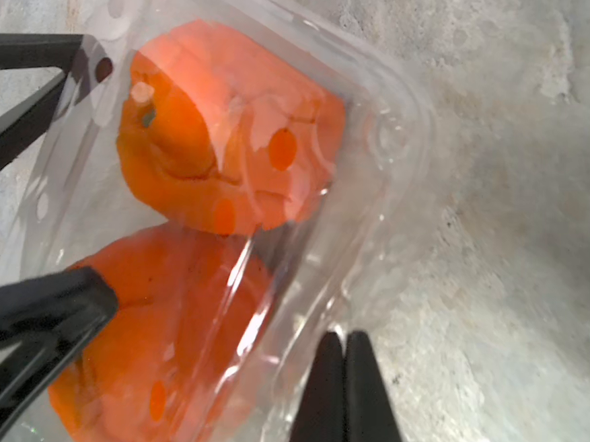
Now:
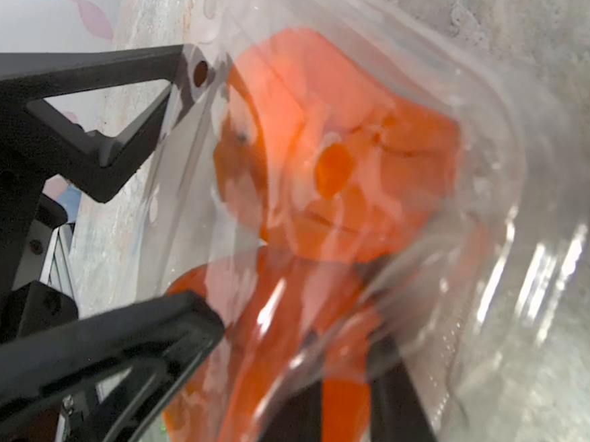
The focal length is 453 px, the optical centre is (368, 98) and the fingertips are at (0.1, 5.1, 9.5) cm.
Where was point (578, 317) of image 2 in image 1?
[428, 269]
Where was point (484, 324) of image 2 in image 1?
[358, 284]
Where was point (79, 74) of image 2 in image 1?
out of view
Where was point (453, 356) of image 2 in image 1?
[334, 312]
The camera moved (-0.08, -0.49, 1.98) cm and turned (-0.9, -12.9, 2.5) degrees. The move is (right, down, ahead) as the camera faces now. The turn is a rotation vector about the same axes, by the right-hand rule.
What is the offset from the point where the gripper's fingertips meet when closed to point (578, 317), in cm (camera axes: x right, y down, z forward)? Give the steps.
Match in image 1: (428, 269)
Lens distortion: small
Without the rotation = (428, 269) rotated by (0.9, 12.9, -2.5) degrees = (544, 266)
Shift in y = 266 - 317 = -51 px
Pixels from centre = 266 - 98 = 168 px
Depth = (focal length * move down - pixels from centre * move ahead) / shift = (453 * (-0.49) - 168 * 1.98) / (-51) = (-221.97 - 332.64) / (-51) = -554.61 / (-51) = 10.9 cm
Right of the camera: about 5.1 cm
Down from the camera: about 4.9 cm
From the fingertips = (right, down, depth) - fingertips = (5.1, 4.9, 10.9) - (0.1, 5.1, 9.5) = (5.0, -0.2, 1.4) cm
Between the fingers? no
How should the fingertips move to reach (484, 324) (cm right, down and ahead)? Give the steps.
Match in image 1: (358, 284)
Lens distortion: small
Without the rotation = (358, 284) rotated by (0.9, 12.9, -2.5) degrees = (469, 278)
Shift in y = 278 - 324 = -46 px
Pixels from centre = 278 - 98 = 180 px
Depth = (focal length * move down - pixels from centre * move ahead) / shift = (453 * (-0.49) - 180 * 1.98) / (-46) = (-221.97 - 356.4) / (-46) = -578.37 / (-46) = 12.6 cm
Right of the camera: about 3.3 cm
Down from the camera: about 5.9 cm
From the fingertips = (right, down, depth) - fingertips = (3.3, 5.9, 12.6) - (0.1, 5.1, 9.5) = (3.2, 0.8, 3.1) cm
Between the fingers? no
